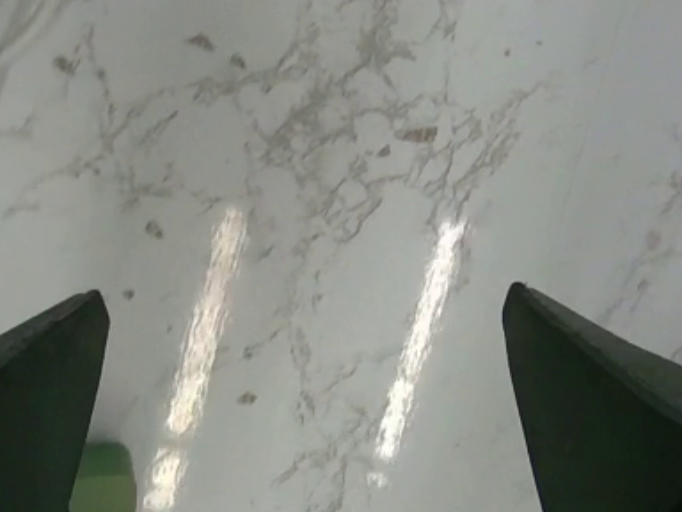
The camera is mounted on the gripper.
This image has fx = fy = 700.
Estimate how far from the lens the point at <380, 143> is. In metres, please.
0.369 m.
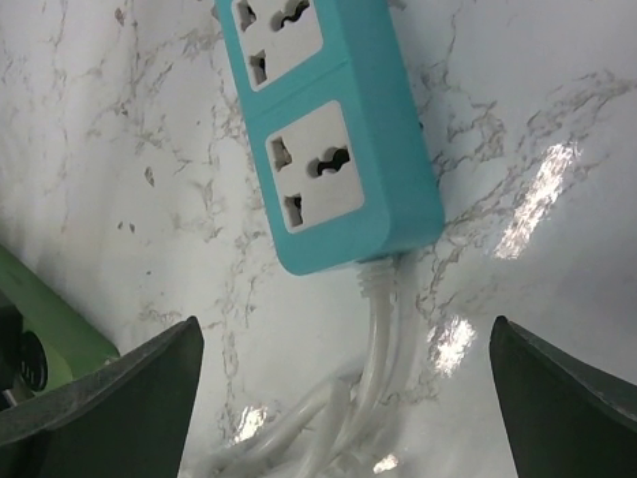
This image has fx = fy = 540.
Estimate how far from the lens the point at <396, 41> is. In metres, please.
0.178 m.
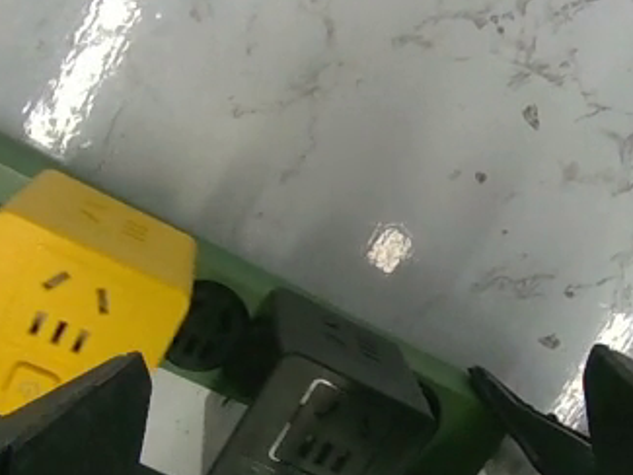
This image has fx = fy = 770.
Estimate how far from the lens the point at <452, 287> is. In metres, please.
0.335 m.
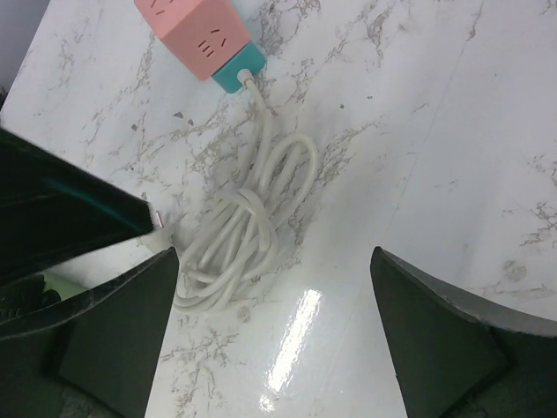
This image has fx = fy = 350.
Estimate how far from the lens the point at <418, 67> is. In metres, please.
0.264 m.
